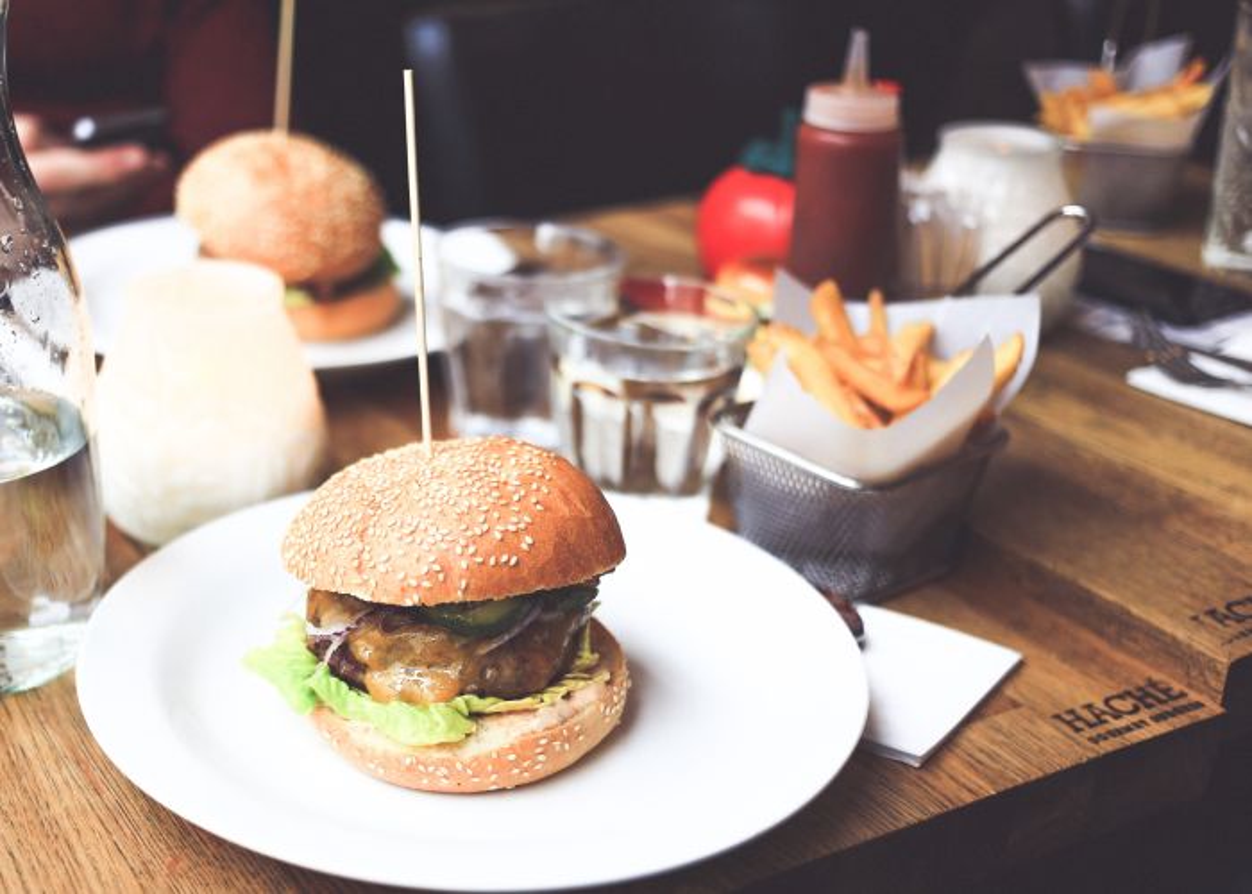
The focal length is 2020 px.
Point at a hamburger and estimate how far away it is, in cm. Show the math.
Location: (455, 617)
Edges: (451, 789), (455, 442)
Span in the image = sqrt((455 - 451)^2 + (789 - 442)^2) = 347 px
Actual span: about 11.7 cm
Distance = focal length * actual span / span in the image = 2020 * 11.7 / 347 = 68.1 cm
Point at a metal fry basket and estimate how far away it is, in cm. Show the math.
Location: (850, 512)
Edges: (732, 497), (961, 526)
Span in the image = sqrt((961 - 732)^2 + (526 - 497)^2) = 231 px
Actual span: about 8.9 cm
Distance = focal length * actual span / span in the image = 2020 * 8.9 / 231 = 77.8 cm
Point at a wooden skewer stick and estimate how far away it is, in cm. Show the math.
Location: (415, 258)
Edges: (408, 68), (430, 455)
Span in the image = sqrt((430 - 408)^2 + (455 - 68)^2) = 388 px
Actual span: about 12.9 cm
Distance = focal length * actual span / span in the image = 2020 * 12.9 / 388 = 67.2 cm
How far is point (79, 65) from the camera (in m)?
1.493
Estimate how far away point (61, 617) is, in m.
0.723
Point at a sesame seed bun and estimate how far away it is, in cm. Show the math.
Location: (455, 524)
Edges: (287, 535), (616, 517)
Span in the image = sqrt((616 - 287)^2 + (535 - 517)^2) = 329 px
Actual span: about 11.1 cm
Distance = focal length * actual span / span in the image = 2020 * 11.1 / 329 = 68.2 cm
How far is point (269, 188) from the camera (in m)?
1.029
